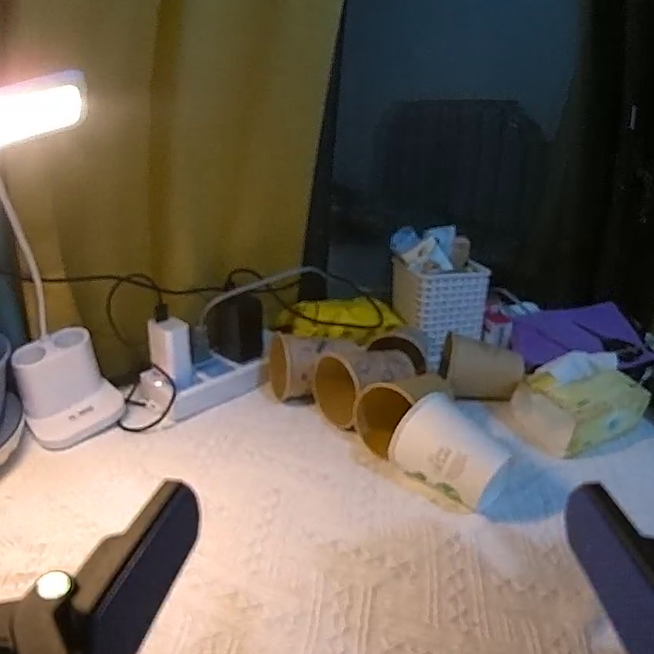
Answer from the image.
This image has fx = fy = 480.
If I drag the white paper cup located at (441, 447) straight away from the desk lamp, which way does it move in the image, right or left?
Right.
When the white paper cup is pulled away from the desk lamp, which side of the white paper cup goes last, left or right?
Left.
